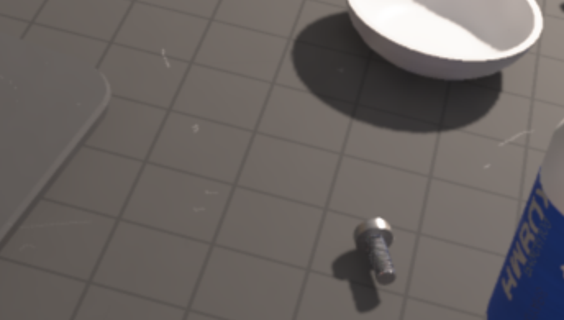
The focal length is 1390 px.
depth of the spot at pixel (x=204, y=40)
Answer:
26.0 in
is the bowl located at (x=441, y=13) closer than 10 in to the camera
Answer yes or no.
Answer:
no
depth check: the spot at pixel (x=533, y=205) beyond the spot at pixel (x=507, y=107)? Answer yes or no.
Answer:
no
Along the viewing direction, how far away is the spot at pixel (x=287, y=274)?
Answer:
21.4 in
